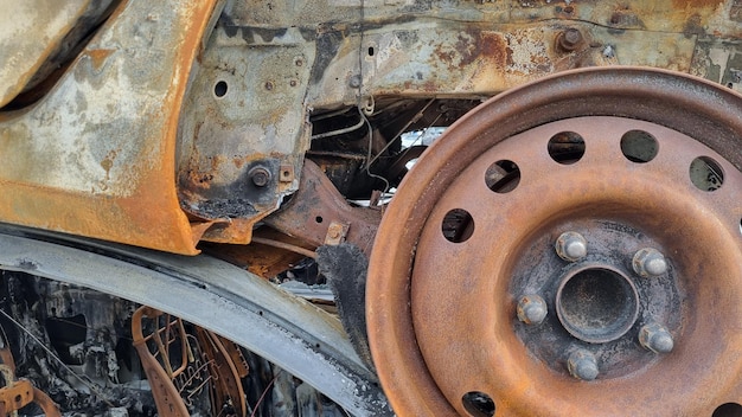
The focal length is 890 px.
Before the grasp: does the wheel center bore at pixel [596, 303] fit within a 4 cm grip aperture? Reply YES or NO.
NO
Find the distance between the wheel center bore at pixel [596, 303] and the camera. I need it in centimetres. Digits only.
76.3
